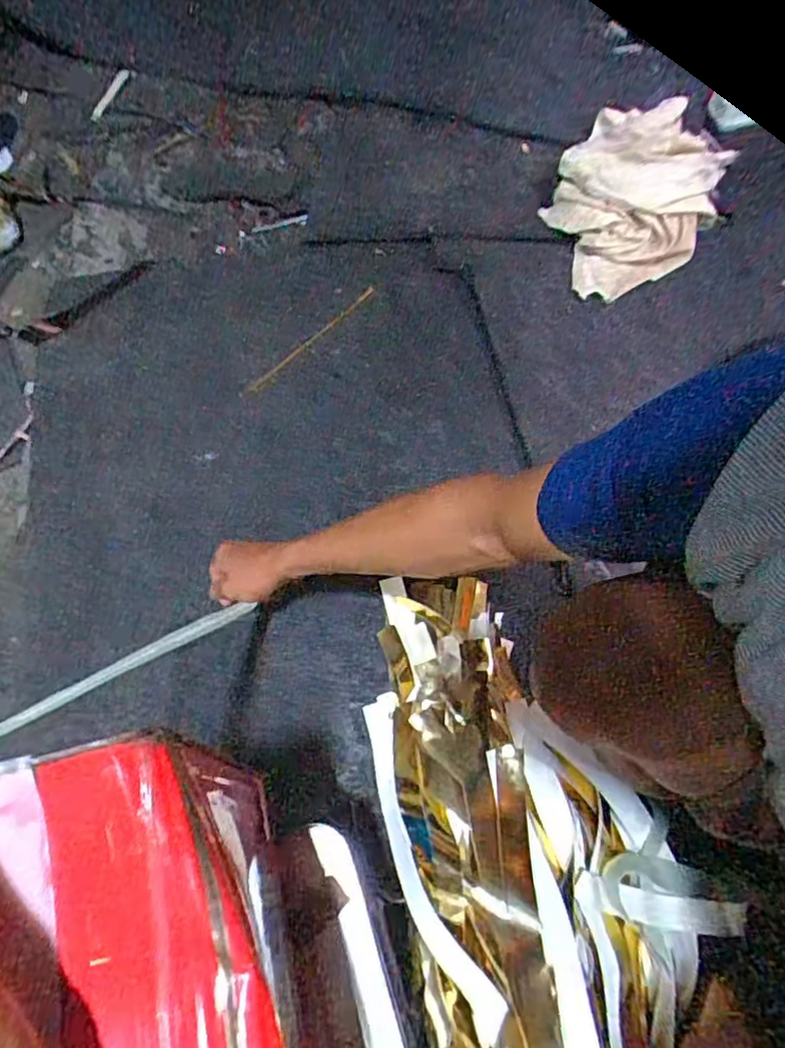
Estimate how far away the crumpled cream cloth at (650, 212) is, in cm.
91.4
